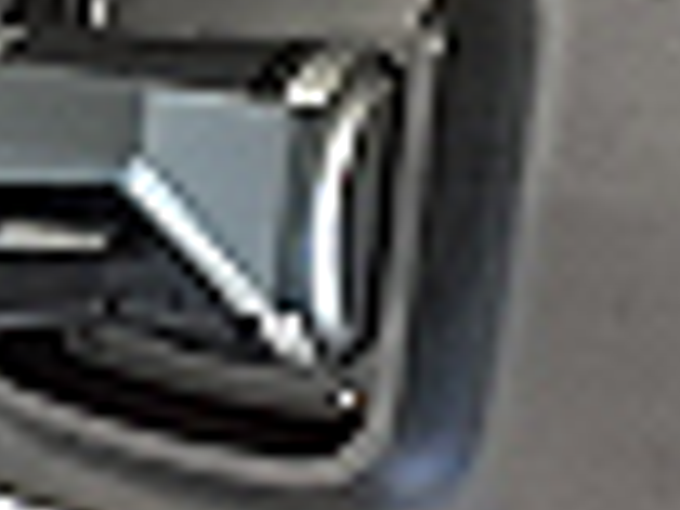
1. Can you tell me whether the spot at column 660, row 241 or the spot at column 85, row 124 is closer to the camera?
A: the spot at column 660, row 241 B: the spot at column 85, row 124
B
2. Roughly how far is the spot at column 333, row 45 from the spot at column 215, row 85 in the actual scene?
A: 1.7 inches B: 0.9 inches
A
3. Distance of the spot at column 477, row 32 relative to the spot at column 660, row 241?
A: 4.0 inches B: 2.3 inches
A
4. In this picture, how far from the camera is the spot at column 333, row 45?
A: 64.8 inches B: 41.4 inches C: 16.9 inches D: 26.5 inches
C
